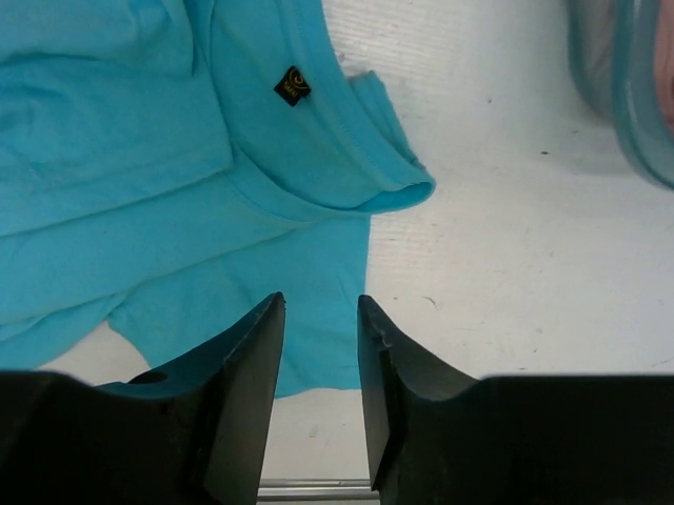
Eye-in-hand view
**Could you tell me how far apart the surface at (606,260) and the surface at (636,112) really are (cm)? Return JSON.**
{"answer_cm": 15.9}

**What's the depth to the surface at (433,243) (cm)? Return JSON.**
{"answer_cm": 27.8}

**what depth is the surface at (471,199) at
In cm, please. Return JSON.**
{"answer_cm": 26.8}

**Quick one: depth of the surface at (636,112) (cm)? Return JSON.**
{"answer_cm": 17.3}

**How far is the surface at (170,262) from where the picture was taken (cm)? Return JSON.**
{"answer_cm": 24.8}

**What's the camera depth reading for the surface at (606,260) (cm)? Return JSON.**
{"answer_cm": 30.0}

